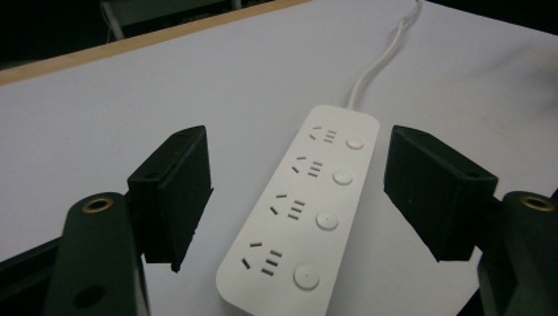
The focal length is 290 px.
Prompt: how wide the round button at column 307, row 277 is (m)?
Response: 0.015

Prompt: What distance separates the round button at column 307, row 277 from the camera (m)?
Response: 0.172

